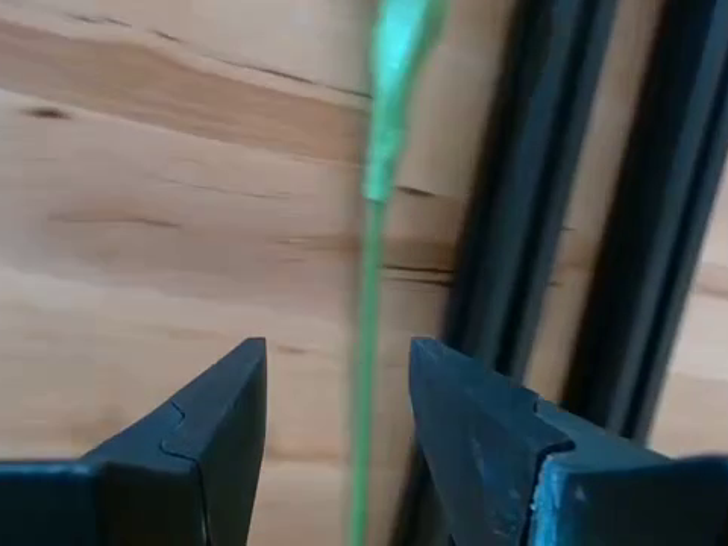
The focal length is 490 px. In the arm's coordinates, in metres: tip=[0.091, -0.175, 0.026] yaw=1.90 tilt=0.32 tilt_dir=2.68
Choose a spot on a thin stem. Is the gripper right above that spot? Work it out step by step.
Thin stem: at (370, 288)
Spot straight below the gripper: (308, 322)
Offset right in the image: about 0.019 m
Offset up in the image: about 0.008 m
Image right, in the arm's axes = (cos(yaw), sin(yaw)) = (cos(1.90), sin(1.90)) = (-0.323, 0.946)
Image up, in the arm's axes = (-sin(yaw), cos(yaw)) = (-0.946, -0.323)
Move = offset right * image right + offset up * image up = 0.019 * (-0.323, 0.946) + 0.008 * (-0.946, -0.323) = (-0.014, 0.015) m
Goal = tip + move = (0.091, -0.175) + (-0.014, 0.015) = (0.077, -0.160) m
Distance to move = sqrt((-0.014)^2 + 0.015^2) = 0.021 m
Lined up (within 0.02 m)? 0.021 >= 0.02, so no
